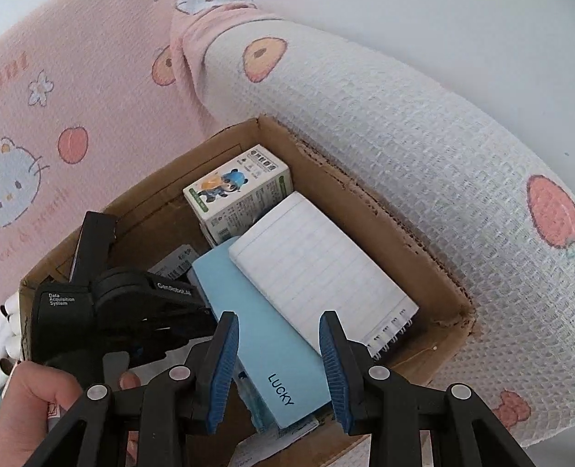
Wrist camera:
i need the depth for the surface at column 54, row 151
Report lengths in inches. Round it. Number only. 16
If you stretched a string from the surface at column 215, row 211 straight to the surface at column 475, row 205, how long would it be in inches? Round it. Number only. 7
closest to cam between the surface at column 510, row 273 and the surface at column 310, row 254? surface at column 510, row 273
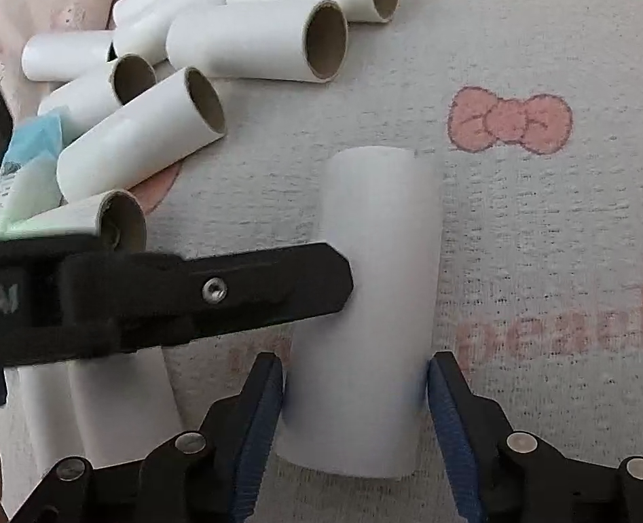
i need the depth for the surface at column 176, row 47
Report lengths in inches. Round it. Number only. 8
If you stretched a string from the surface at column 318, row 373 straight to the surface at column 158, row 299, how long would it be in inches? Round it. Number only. 2
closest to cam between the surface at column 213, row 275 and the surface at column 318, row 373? surface at column 213, row 275
